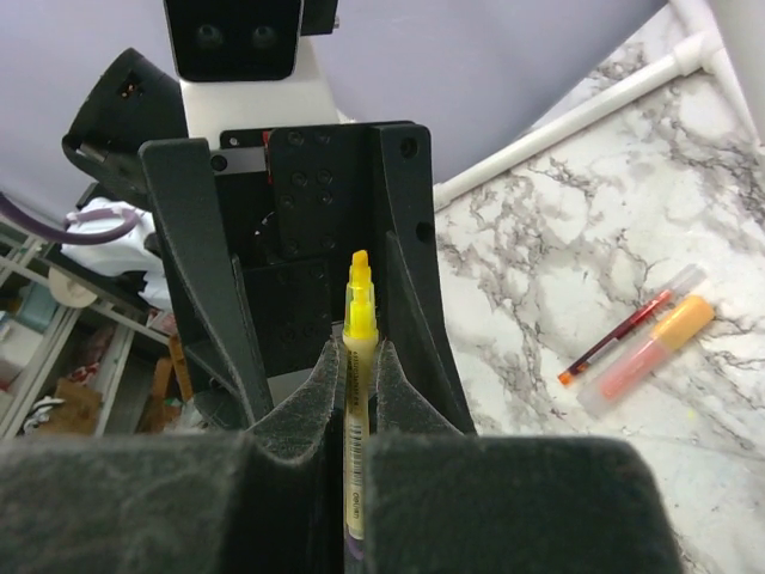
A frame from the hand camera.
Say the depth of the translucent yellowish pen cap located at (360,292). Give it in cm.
13.5 cm
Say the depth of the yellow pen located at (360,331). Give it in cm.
13.5 cm
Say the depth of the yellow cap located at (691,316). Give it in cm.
34.2 cm
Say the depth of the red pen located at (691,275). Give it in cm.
37.2 cm
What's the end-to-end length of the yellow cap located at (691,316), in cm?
4.2 cm
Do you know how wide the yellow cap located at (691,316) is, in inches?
0.9 in
